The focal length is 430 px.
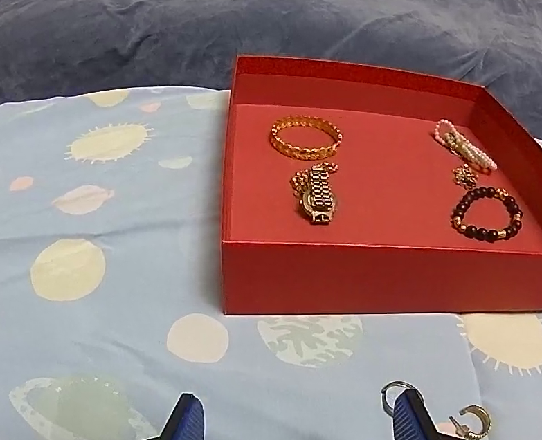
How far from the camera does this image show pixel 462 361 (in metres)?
0.195

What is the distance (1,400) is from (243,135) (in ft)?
0.836

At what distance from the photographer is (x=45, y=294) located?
0.205 meters

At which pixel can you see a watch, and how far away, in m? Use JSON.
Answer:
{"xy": [316, 194], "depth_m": 0.262}

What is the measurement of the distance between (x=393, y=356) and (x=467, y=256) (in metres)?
0.061

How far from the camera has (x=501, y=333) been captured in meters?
0.211

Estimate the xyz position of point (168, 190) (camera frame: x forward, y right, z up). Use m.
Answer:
(0.277, -0.067, 0.020)

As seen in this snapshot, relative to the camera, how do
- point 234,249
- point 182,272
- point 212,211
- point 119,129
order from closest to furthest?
point 234,249 → point 182,272 → point 212,211 → point 119,129

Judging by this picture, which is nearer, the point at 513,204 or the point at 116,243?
the point at 116,243

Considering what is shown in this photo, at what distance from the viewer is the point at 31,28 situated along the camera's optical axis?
2.334ft

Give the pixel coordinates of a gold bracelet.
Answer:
[306, 138]

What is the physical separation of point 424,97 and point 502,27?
75.6 cm

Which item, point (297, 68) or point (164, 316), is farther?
point (297, 68)

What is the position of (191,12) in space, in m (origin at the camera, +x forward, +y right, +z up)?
(0.735, -0.152, 0.395)

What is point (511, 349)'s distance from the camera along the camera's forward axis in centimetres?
20.3

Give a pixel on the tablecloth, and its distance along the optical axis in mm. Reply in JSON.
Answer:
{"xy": [22, 317], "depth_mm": 193}

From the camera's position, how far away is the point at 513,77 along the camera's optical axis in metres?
0.779

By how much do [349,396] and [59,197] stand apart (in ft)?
0.724

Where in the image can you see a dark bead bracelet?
[486, 213]

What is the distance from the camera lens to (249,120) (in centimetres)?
35.9

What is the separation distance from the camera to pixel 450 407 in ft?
0.574
